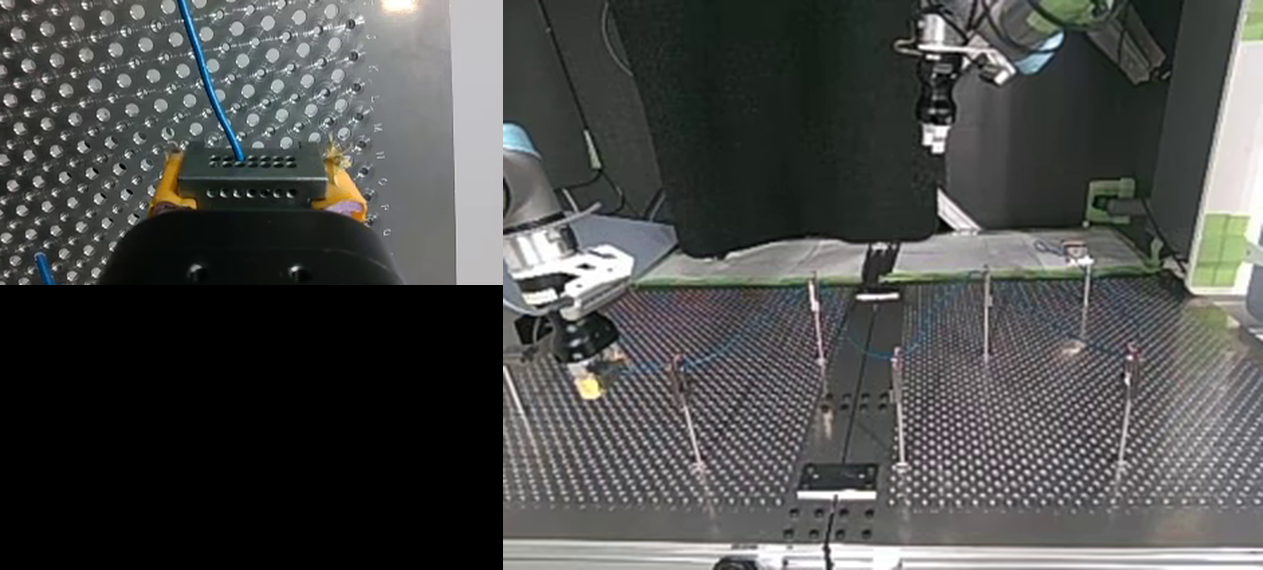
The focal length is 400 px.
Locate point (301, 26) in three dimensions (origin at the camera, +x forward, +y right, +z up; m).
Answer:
(0.262, 0.032, 0.075)

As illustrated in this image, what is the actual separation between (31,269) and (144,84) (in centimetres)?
17.9

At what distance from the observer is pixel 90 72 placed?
0.898 feet

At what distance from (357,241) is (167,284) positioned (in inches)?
1.56

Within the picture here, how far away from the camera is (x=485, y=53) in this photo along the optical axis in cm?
27.1

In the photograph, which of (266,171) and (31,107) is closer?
(266,171)

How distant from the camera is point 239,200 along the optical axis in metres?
0.121

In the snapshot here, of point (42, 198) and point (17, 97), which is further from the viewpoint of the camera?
point (42, 198)

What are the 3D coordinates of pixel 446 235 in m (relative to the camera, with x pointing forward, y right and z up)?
(0.304, 0.147, -0.070)

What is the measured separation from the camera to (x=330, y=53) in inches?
10.50

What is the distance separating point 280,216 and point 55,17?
0.240 m

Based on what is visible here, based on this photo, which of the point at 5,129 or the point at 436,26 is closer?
the point at 436,26

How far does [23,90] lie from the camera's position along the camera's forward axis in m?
0.278

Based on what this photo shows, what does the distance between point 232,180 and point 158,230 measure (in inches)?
1.43

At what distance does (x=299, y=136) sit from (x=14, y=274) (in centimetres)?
25.0

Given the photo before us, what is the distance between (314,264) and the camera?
3.07 inches

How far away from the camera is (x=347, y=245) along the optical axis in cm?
8.3

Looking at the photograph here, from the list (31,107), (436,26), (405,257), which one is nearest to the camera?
(436,26)

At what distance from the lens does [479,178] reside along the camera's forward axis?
296 millimetres

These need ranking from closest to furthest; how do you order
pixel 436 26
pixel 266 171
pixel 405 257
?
pixel 266 171, pixel 436 26, pixel 405 257

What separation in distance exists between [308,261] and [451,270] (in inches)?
11.26

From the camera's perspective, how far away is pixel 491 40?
26.9 centimetres

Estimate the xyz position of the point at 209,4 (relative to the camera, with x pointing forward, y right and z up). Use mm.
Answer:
(260, -26, 87)
